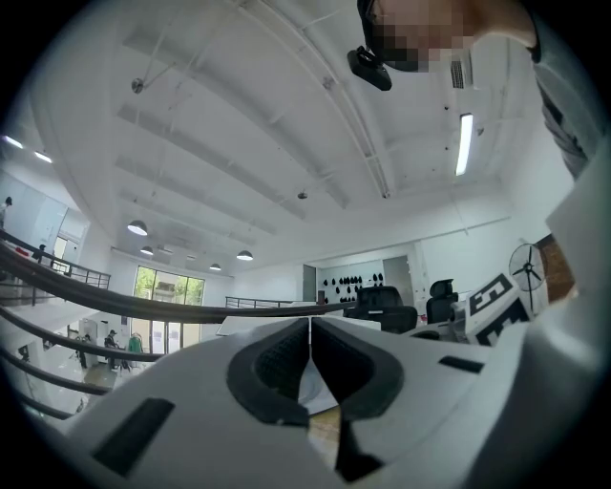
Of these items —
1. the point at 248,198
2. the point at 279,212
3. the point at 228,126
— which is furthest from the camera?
the point at 279,212

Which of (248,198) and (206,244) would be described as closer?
(248,198)

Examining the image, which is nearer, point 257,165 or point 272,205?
point 257,165

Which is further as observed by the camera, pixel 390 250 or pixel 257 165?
pixel 390 250

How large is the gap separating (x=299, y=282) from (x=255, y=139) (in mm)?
4079

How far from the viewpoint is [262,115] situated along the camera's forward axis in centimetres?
174.9

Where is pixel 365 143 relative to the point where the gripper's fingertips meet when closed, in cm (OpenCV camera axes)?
(101.6, -183.8, 201.9)

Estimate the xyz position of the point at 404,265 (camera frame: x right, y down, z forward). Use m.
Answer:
(3.265, 0.715, 4.270)

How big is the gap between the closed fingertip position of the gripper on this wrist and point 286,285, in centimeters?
506.1

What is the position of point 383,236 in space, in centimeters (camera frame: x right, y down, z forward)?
(186.6, -20.5, 327.5)

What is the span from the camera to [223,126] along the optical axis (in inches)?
73.21

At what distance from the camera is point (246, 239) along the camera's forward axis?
5.48 meters

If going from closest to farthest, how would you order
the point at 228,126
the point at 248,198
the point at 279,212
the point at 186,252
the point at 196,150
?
the point at 228,126
the point at 196,150
the point at 248,198
the point at 279,212
the point at 186,252

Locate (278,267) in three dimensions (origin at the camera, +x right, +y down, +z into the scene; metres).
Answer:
(-1.089, 0.881, 5.350)

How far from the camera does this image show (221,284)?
623.4 cm

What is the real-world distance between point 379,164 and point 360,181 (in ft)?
2.38

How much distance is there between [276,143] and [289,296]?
171.99 inches

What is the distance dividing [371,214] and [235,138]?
3.54 m

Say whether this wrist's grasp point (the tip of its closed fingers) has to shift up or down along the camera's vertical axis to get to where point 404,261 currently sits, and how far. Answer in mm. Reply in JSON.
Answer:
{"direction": "down", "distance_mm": 503}

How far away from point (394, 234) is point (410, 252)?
161.9cm

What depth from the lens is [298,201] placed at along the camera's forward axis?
3.99 meters

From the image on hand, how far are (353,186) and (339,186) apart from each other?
358mm

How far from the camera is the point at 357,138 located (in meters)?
2.02

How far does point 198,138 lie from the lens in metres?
1.95

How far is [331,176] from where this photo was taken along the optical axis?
9.883 ft

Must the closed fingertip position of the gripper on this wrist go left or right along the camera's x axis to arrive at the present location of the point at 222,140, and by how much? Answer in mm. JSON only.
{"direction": "left", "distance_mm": 1582}

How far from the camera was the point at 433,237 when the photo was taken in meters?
2.59
